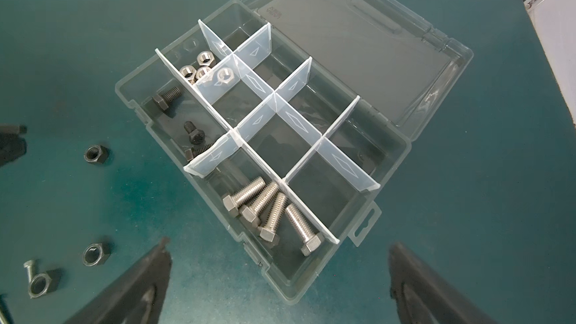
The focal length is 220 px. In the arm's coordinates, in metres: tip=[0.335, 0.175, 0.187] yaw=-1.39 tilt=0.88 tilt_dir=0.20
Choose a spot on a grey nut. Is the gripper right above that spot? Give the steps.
Grey nut: pixel (97, 252)
Spot straight below the gripper: (277, 243)
Error right in the picture: about -0.202 m
Error up in the picture: about -0.009 m
Picture right, in the arm's axes = (cos(yaw), sin(yaw)) = (cos(-1.39), sin(-1.39)) = (0.180, -0.984)
Picture up, in the arm's axes = (-sin(yaw), cos(yaw)) = (0.984, 0.180)
Move = error right * picture right + error up * picture up = -0.202 * (0.180, -0.984) + (-0.009) * (0.984, 0.180) = (-0.045, 0.197) m
Target = tip + move = (0.335, 0.175) + (-0.045, 0.197) = (0.290, 0.372) m
Length of the move = sqrt((-0.045)^2 + 0.197^2) = 0.202 m
Lined up (within 0.02 m)? 0.202 >= 0.02, so no
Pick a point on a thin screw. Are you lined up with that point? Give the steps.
Thin screw: pixel (28, 265)
Spot straight below the gripper: (277, 243)
Error right in the picture: about -0.273 m
Error up in the picture: about -0.019 m
Picture right, in the arm's axes = (cos(yaw), sin(yaw)) = (cos(-1.39), sin(-1.39)) = (0.180, -0.984)
Picture up, in the arm's axes = (-sin(yaw), cos(yaw)) = (0.984, 0.180)
Move = error right * picture right + error up * picture up = -0.273 * (0.180, -0.984) + (-0.019) * (0.984, 0.180) = (-0.068, 0.265) m
Target = tip + move = (0.335, 0.175) + (-0.068, 0.265) = (0.267, 0.440) m
Length of the move = sqrt((-0.068)^2 + 0.265^2) = 0.274 m
Lined up (within 0.02 m)? 0.274 >= 0.02, so no
